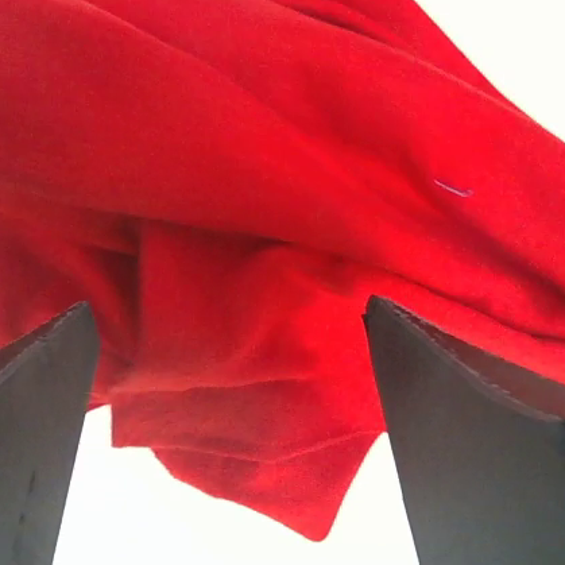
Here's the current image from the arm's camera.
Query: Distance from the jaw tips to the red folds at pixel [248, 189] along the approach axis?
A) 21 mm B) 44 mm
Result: A)
